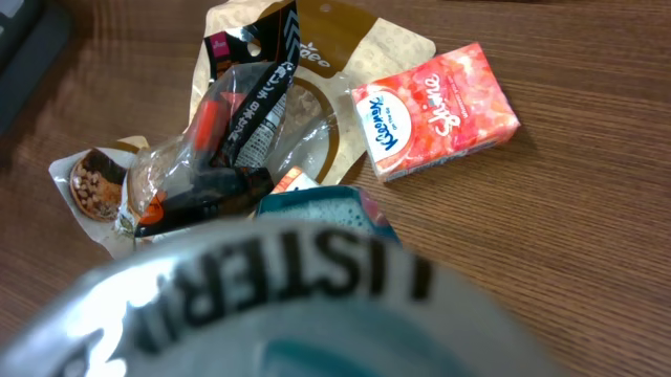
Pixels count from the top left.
the point at (535, 330) camera depth:
15 centimeters
estimated depth of the point at (242, 40):
21 centimeters
measured depth of the point at (191, 206):
16 centimeters
the point at (177, 178) camera range:
16 centimeters
the point at (447, 36) z distance from camera:
22 centimeters
camera depth of the point at (640, 58):
18 centimeters
